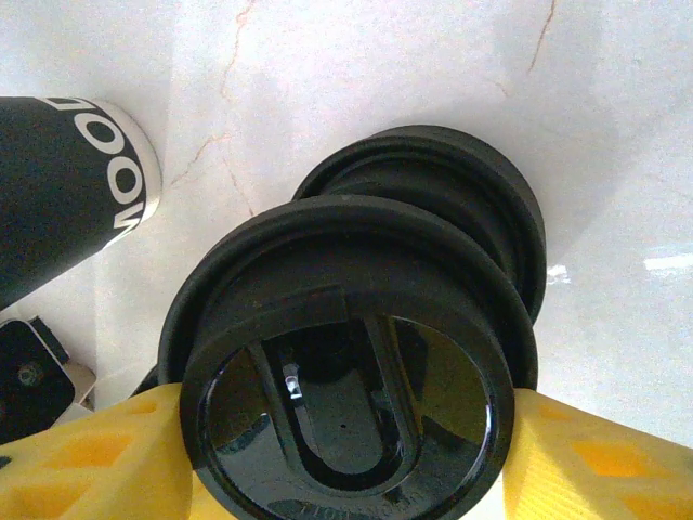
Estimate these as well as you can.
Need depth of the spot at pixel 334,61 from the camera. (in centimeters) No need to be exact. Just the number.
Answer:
15
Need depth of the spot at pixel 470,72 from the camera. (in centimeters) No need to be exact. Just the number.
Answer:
13
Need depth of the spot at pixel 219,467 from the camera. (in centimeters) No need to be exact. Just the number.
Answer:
9
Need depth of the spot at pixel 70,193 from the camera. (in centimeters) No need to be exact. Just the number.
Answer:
15
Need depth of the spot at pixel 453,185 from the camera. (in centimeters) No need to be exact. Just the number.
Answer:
12
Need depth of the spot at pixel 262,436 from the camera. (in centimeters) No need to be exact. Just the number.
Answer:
9
